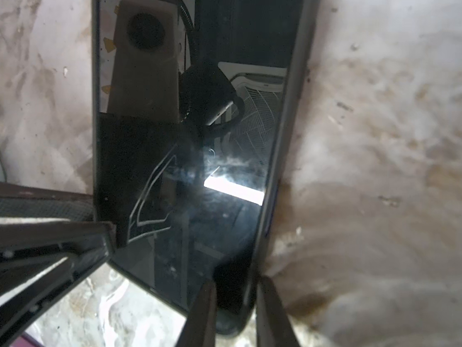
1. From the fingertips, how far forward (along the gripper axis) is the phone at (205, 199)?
Approximately 15 millimetres.
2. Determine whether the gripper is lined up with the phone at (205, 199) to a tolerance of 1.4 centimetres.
no
